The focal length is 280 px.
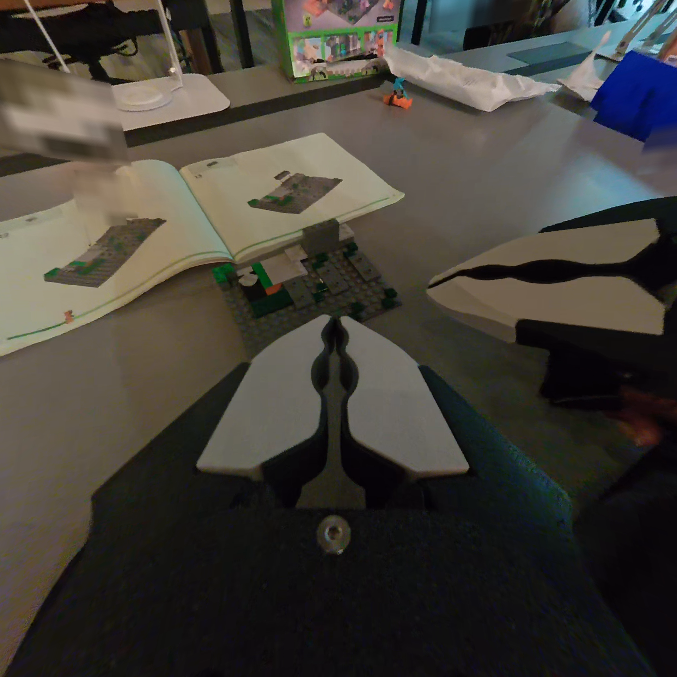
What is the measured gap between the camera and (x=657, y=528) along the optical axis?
6.07 inches

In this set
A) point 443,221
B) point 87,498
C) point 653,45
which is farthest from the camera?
point 653,45

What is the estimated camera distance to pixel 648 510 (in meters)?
0.159

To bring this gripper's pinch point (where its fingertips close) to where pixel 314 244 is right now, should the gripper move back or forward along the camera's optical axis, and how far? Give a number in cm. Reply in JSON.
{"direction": "forward", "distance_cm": 10.7}

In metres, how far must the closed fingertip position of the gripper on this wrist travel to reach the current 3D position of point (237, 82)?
0.573

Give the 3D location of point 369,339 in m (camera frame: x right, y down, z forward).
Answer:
(0.012, 0.000, 0.108)

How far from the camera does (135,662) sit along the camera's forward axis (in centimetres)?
3.6

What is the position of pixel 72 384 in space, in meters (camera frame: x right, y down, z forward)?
(-0.186, 0.032, 0.198)

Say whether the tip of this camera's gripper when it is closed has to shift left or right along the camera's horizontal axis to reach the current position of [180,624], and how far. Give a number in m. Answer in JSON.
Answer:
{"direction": "left", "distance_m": 0.021}

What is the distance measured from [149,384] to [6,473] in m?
0.086

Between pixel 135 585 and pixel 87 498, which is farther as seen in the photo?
pixel 87 498

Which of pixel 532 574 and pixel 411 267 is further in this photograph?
pixel 411 267

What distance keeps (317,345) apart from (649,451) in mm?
231

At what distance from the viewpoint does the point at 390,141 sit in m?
0.386

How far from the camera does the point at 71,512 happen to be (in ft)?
0.522

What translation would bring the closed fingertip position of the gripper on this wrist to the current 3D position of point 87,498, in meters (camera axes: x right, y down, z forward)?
(-0.142, 0.101, 0.019)

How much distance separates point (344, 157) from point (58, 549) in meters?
0.430

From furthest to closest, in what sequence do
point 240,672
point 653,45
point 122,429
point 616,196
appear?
1. point 653,45
2. point 616,196
3. point 122,429
4. point 240,672

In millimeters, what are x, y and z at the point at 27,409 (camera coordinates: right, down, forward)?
(-206, 47, 188)

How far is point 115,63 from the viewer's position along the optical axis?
2365 mm

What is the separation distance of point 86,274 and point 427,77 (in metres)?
0.541

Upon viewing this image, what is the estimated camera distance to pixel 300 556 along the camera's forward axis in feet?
0.152

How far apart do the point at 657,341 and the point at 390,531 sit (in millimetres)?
109

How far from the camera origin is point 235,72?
507 mm

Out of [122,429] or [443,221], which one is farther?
[443,221]

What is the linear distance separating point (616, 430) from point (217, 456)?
0.248m

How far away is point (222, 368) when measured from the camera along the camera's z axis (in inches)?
8.15
